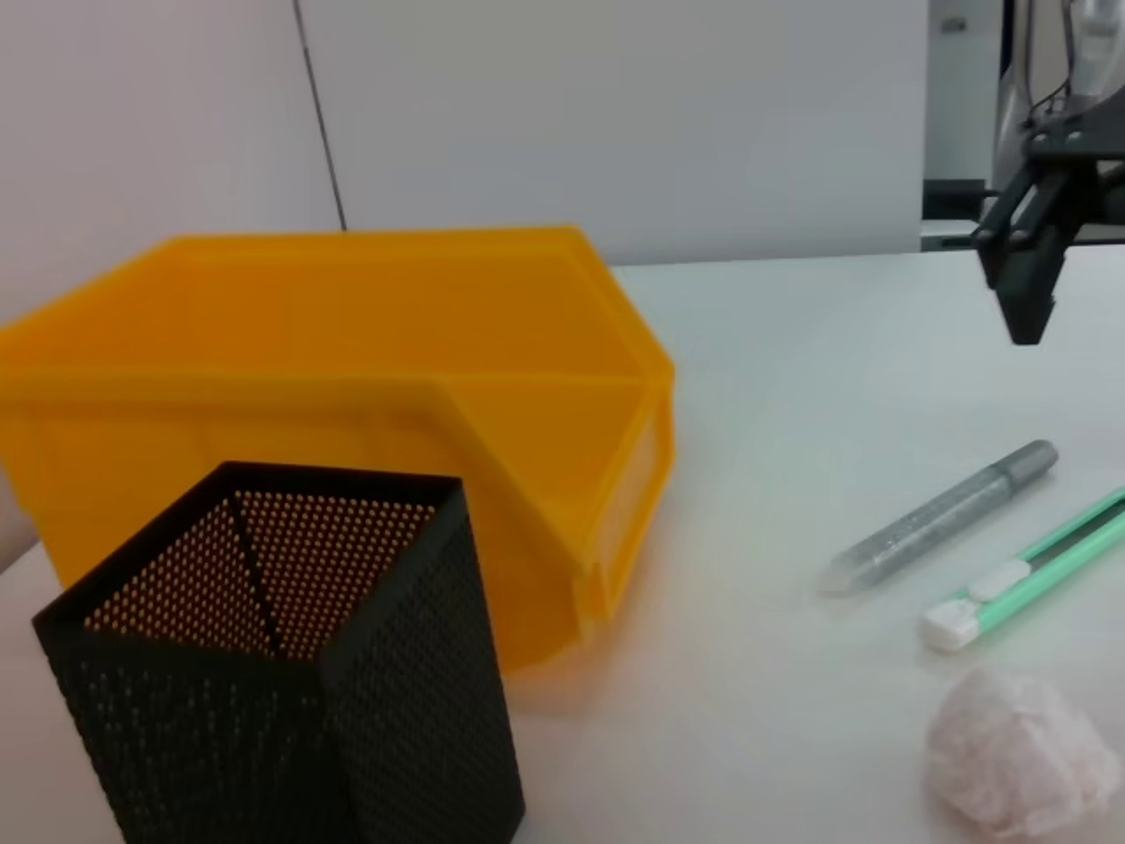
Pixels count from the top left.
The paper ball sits 27.0 cm from the camera.
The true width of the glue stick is 1.6 cm.
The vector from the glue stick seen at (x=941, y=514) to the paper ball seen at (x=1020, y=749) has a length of 13.8 cm.
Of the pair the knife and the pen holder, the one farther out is the knife.
